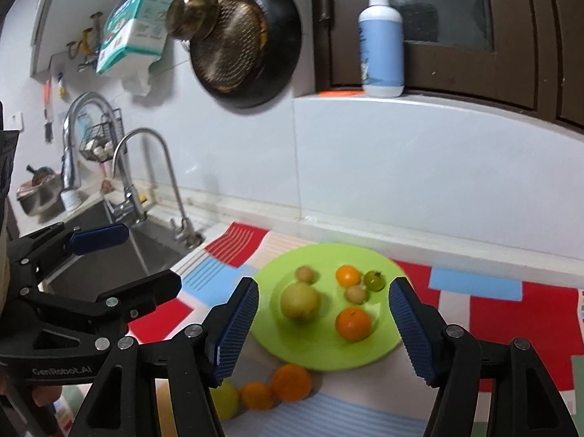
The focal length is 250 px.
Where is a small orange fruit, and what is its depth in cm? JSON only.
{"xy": [255, 395], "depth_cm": 18.2}
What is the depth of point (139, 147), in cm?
59.0
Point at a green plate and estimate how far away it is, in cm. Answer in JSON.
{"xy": [314, 345], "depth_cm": 25.7}
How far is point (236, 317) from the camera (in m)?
0.087
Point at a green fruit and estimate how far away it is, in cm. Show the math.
Pixel: (300, 299)
Edges: (281, 293), (318, 310)
Size in pixels = √((318 − 281)² + (310 − 293)²) = 41 px
True size ≈ 4.7 cm
Distance = focal length × true size / size in pixels = 250 × 4.7 / 41 = 28.7 cm
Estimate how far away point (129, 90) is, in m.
0.431
